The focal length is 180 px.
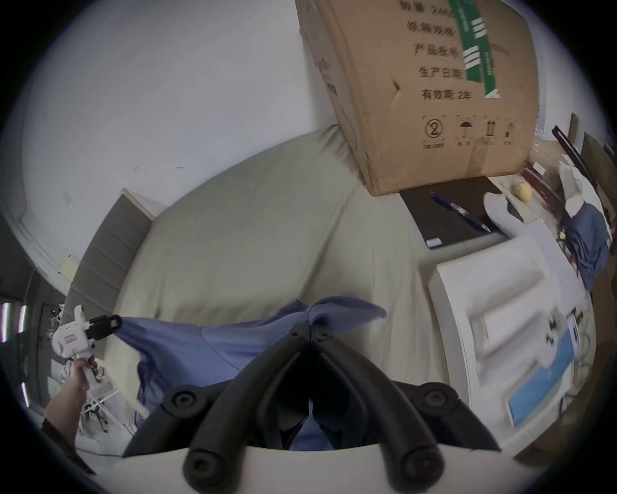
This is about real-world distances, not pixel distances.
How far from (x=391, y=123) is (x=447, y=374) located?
39.6 cm

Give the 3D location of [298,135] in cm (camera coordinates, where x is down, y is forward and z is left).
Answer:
(-55.8, 80.1, 5.0)

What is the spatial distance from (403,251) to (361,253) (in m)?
0.07

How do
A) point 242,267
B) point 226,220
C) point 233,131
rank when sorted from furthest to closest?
point 233,131 > point 226,220 > point 242,267

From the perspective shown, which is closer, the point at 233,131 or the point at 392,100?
the point at 392,100

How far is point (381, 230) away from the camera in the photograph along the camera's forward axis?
12.88 inches

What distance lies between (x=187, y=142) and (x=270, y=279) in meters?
0.96

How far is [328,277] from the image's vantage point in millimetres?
310

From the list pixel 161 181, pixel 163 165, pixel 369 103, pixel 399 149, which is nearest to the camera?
pixel 369 103

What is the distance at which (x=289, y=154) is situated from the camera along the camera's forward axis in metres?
0.68

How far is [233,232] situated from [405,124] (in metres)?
0.49

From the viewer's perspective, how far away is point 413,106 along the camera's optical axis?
214 millimetres

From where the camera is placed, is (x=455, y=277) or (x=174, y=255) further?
(x=174, y=255)

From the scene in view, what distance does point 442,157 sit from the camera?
0.28 metres

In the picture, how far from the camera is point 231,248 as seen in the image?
457 mm

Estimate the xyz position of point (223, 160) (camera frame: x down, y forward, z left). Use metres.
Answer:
(-0.488, 0.877, 0.473)

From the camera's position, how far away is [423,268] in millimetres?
256

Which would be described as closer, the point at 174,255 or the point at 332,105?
the point at 174,255

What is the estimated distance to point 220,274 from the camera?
0.42 metres

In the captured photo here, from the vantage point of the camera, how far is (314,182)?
49.1 cm

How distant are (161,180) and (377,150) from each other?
1293 mm

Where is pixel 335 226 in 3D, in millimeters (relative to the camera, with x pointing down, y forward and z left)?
(-43, 373, -55)

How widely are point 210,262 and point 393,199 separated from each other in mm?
487
